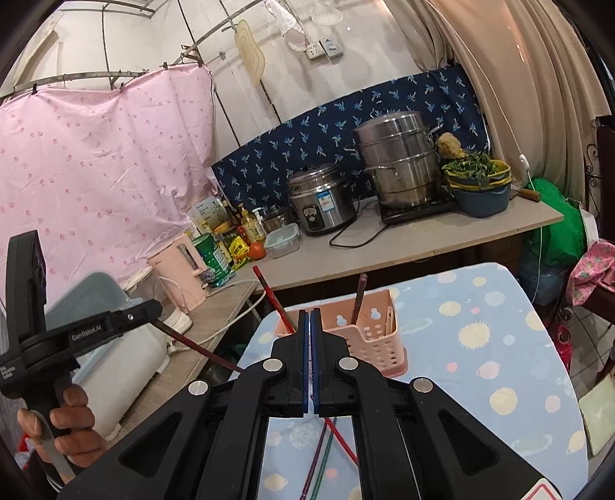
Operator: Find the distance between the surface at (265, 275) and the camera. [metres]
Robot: 0.859 metres
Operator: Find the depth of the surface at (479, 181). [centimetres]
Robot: 51.3 centimetres
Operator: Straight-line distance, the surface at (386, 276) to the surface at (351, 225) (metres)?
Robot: 0.331 metres
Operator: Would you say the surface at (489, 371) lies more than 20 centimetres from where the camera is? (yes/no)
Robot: yes
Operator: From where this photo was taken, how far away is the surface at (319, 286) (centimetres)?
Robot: 73.0 centimetres
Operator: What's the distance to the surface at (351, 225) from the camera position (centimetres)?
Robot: 95.4 centimetres
